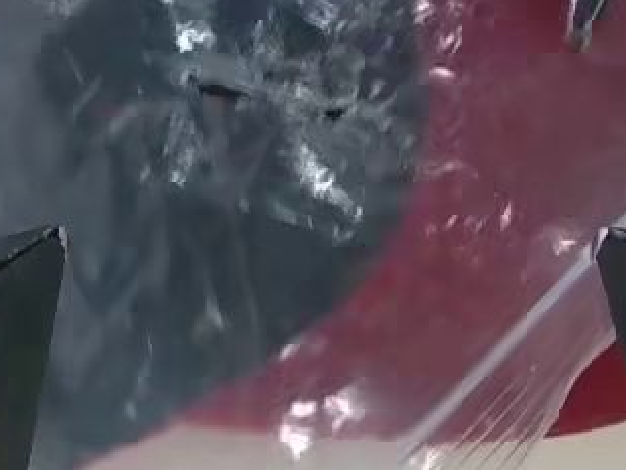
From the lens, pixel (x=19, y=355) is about 3.3 inches away.
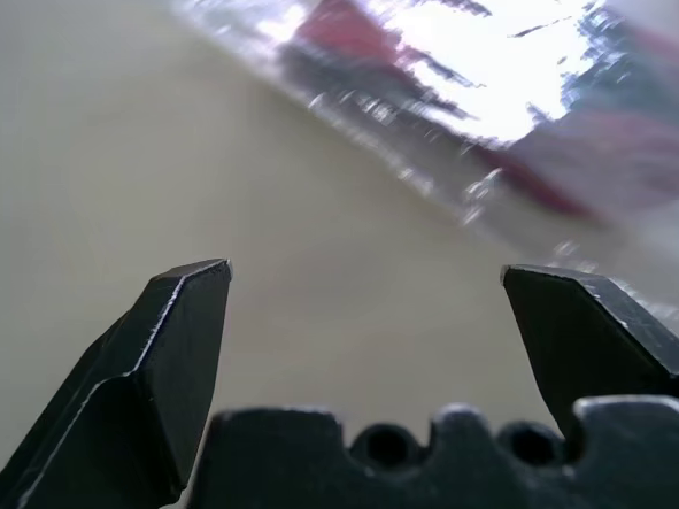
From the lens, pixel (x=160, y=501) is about 2.7 inches away.
